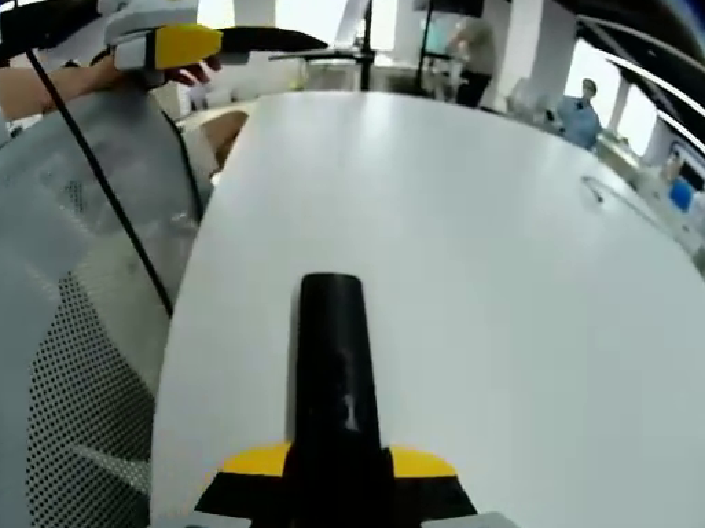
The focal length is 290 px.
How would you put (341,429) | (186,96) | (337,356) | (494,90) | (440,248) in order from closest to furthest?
(341,429), (337,356), (440,248), (494,90), (186,96)

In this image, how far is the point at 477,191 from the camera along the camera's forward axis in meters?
0.302

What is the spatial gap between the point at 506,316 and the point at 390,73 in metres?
2.250

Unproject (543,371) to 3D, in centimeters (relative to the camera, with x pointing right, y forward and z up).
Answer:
(12.5, 14.9, -6.4)

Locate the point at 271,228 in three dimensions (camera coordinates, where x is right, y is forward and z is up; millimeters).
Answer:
(-63, 220, 28)

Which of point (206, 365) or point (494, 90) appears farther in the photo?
point (494, 90)

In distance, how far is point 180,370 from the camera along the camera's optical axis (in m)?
0.130

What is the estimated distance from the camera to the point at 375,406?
0.112 meters

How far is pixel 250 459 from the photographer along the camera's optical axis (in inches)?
3.10

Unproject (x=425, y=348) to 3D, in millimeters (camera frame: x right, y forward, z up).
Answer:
(42, 156, -47)

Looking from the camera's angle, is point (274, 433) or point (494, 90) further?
point (494, 90)

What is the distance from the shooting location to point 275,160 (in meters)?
0.313

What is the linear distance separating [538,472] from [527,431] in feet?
0.086

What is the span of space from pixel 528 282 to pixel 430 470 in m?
0.181

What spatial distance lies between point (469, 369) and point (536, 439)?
6.1 centimetres

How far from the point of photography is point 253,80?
3051 mm

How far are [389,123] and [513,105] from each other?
278.3cm

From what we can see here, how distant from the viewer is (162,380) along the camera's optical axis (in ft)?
0.403

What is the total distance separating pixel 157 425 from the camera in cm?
10.3

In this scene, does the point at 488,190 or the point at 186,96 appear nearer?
the point at 488,190

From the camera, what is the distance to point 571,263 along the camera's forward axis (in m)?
0.235

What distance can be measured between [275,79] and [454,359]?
3.935m

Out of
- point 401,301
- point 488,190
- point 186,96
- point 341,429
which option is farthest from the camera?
point 186,96
